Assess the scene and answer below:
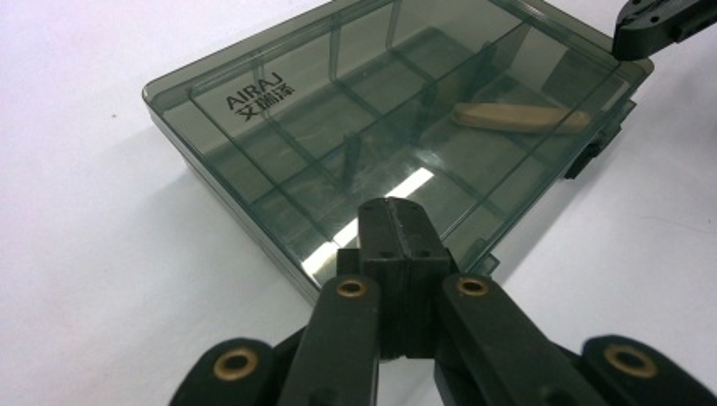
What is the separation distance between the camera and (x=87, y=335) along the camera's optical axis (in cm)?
13.5

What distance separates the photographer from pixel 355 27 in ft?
0.665

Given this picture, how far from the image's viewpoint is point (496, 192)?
0.187m

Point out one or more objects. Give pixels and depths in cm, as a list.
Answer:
- wooden stick (518, 117): 21.6 cm

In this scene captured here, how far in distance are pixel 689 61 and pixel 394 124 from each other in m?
0.258

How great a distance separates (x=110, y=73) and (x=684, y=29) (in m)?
0.286

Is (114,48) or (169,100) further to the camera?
(114,48)

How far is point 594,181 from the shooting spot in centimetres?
19.9

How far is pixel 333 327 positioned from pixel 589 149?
17.0 cm

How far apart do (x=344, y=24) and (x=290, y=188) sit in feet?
0.307

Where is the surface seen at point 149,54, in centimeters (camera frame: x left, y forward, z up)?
(12.4, 21.7, 8.8)

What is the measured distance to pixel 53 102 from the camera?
7.51 inches

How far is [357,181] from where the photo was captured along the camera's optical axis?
181 millimetres

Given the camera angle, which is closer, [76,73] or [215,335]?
[215,335]

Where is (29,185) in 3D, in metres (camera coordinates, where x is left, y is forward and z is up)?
(0.149, 0.165, 0.008)

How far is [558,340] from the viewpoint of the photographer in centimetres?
15.0

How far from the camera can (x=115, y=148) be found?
0.180 m

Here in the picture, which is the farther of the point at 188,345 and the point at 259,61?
the point at 259,61
